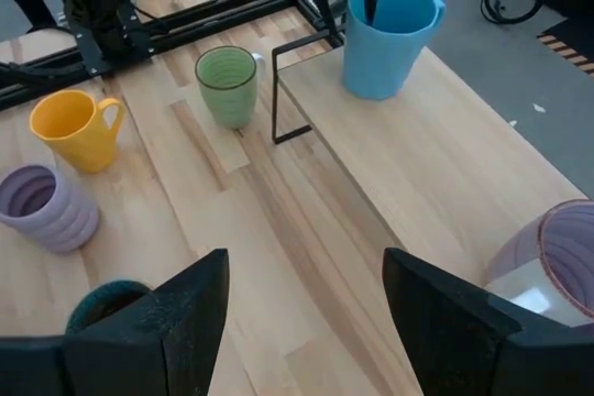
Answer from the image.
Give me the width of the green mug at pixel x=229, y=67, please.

9 cm

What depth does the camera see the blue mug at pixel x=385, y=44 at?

35 cm

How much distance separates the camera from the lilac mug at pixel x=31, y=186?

45 cm

